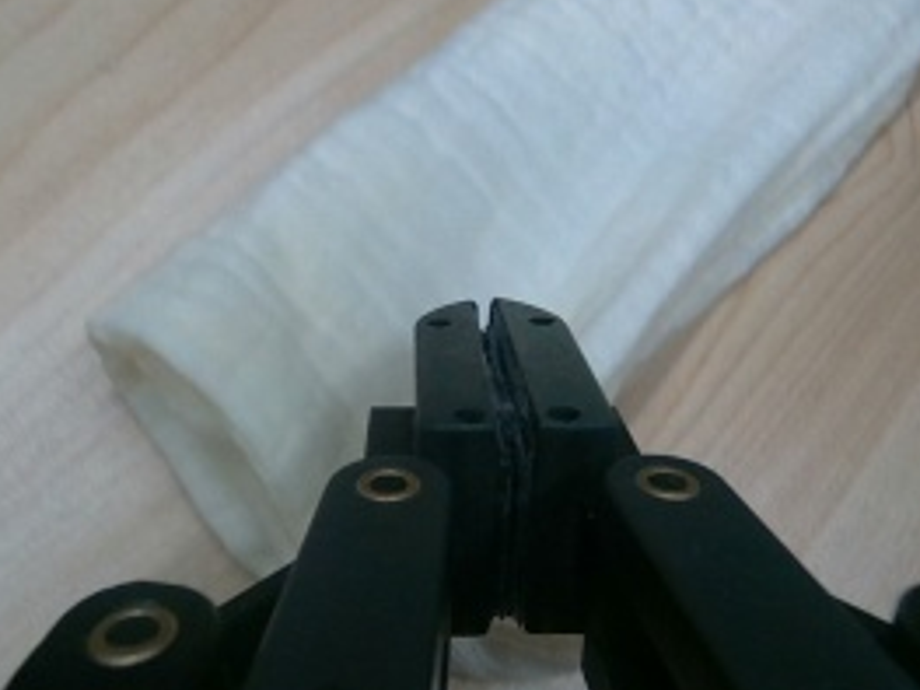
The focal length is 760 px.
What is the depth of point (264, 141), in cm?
14.2
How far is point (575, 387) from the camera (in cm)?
8.7
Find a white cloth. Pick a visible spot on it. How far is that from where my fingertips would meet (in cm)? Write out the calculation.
Where the fingertips would meet: at (498, 392), depth ≈ 11.2 cm
White cloth: at (575, 173), depth ≈ 14.9 cm
Forward = object depth - fingertip depth = 14.9 - 11.2 = 3.7 cm
Right of the fingertips ≈ 1.8 cm
Down from the fingertips ≈ -4.2 cm
Straight-line distance = √(forward² + right² + down²) = √(3.7² + 1.8² + (-4.2)²) = 5.9 cm
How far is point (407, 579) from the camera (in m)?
0.063
